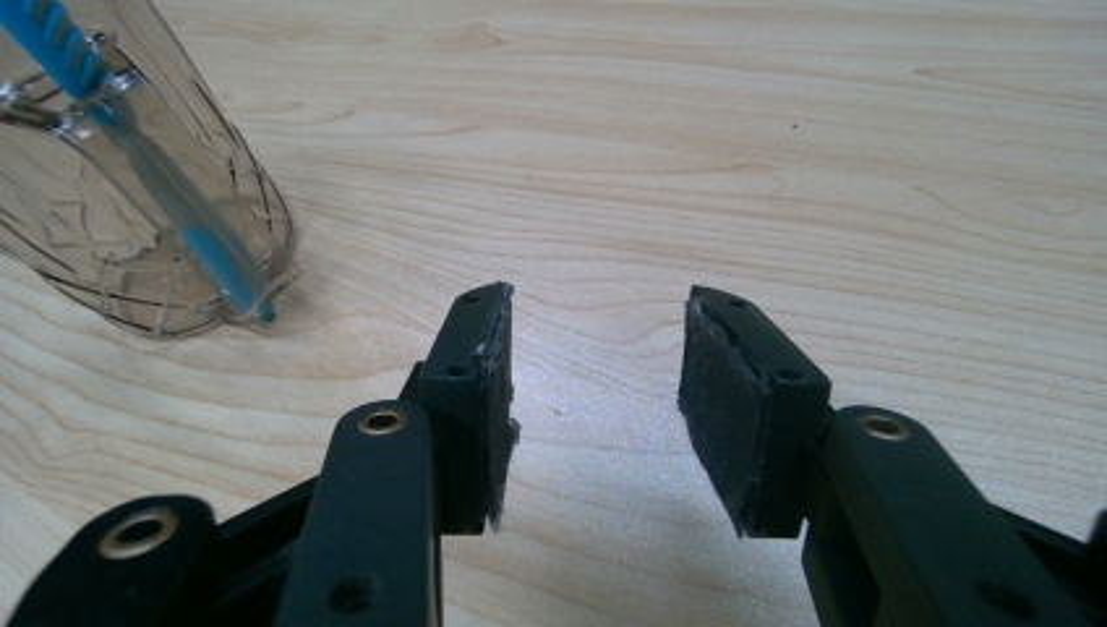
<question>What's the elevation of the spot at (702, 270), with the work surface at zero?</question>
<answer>0 mm</answer>
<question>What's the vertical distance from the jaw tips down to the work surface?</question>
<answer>40 mm</answer>
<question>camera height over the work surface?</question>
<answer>134 mm</answer>
